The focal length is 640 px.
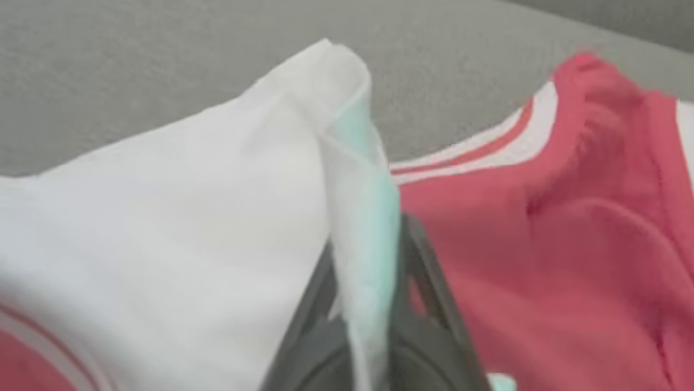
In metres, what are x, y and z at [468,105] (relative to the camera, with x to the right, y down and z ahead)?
(0.046, -0.033, 0.237)

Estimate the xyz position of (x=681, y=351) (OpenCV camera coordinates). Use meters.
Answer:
(0.083, 0.038, 0.155)

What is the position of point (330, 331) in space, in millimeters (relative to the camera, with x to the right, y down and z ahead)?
(-2, 17, 81)

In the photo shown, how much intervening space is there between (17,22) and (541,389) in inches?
9.42

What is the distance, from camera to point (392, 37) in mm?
269

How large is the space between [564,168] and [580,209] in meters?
0.012

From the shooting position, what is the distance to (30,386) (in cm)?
13.6

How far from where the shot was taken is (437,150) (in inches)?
8.56

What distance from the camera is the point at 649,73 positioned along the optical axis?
0.892 feet

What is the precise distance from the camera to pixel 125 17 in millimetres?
266

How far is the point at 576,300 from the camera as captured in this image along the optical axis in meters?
0.164

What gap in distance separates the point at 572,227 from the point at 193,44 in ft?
0.535

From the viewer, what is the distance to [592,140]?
0.600 ft

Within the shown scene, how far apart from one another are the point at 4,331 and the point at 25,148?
9.6 centimetres

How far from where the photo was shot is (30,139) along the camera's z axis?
0.695 feet

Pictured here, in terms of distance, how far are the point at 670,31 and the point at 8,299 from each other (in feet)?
1.425

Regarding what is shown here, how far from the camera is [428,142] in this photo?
22.0 centimetres
